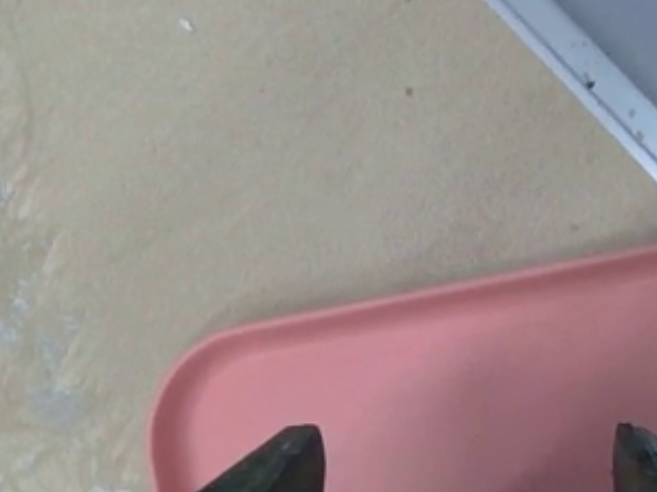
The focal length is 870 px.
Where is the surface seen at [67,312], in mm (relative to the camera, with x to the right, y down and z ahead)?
(-80, 21, 285)

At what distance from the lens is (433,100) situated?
10.49 inches

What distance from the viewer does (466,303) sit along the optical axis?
0.819 feet

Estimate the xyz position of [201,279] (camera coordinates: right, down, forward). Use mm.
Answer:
(-38, 11, 276)

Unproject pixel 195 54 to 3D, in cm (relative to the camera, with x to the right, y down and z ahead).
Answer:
(-4.0, -5.9, 28.8)

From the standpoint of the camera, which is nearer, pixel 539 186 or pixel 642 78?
pixel 539 186

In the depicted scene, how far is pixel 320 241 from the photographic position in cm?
26.9

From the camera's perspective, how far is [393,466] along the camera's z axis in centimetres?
25.0

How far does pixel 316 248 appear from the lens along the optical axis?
0.269 metres

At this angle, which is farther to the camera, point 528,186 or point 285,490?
point 528,186

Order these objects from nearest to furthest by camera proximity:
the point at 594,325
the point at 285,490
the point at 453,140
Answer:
the point at 285,490
the point at 594,325
the point at 453,140

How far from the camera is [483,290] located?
0.245 m

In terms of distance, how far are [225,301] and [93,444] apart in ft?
0.199

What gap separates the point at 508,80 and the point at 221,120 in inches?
3.50

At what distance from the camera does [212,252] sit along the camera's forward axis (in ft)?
0.907

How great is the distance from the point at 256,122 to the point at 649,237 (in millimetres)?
124

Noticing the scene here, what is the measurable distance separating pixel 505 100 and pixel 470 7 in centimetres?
3.1

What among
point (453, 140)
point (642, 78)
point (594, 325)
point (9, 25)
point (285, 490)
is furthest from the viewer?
point (9, 25)

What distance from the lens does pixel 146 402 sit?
0.901 feet

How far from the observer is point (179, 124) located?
0.285 metres

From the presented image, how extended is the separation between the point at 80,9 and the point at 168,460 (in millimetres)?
145

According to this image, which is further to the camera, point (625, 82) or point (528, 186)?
point (625, 82)

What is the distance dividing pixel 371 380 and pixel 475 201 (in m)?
0.061
